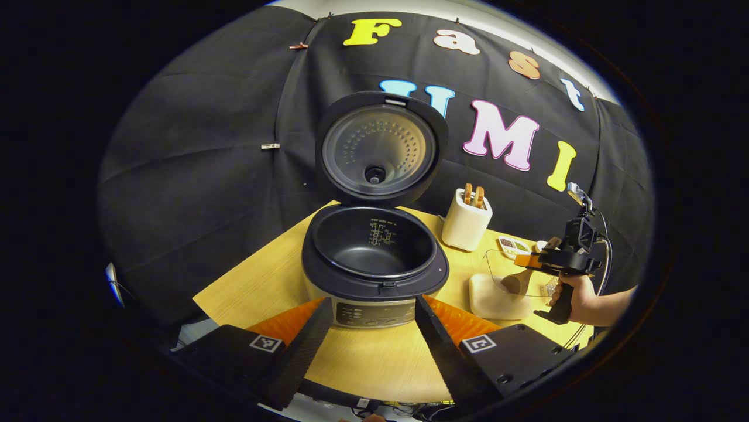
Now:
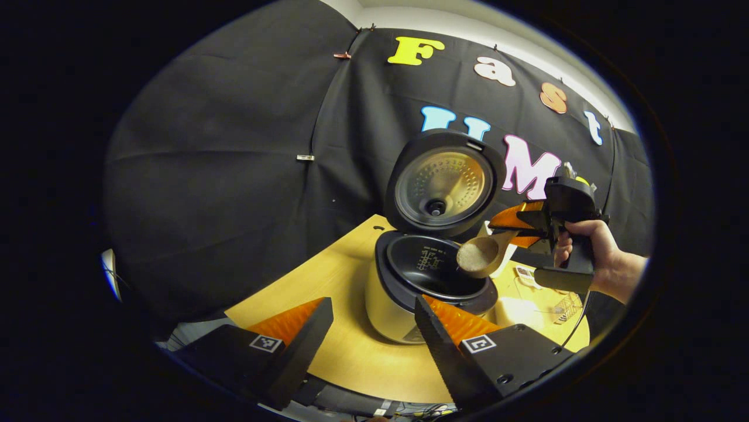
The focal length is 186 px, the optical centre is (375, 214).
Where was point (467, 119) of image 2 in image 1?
[428, 88]
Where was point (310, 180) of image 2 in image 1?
[278, 168]
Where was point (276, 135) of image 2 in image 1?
[238, 130]
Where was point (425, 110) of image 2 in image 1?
[383, 84]
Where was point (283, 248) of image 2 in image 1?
[262, 238]
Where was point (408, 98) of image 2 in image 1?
[366, 75]
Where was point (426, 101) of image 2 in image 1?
[385, 75]
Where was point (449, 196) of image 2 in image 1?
[387, 161]
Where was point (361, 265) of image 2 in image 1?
hidden
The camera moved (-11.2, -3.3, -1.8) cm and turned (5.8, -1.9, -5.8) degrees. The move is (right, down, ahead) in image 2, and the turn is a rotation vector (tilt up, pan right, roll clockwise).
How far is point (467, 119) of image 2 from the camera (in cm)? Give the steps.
In image 1: (428, 88)
Lens distortion: too large to triangulate
Estimated depth ~ 68.8 cm
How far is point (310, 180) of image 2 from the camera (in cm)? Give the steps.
In image 1: (278, 168)
Lens distortion: too large to triangulate
Estimated depth ~ 90.2 cm
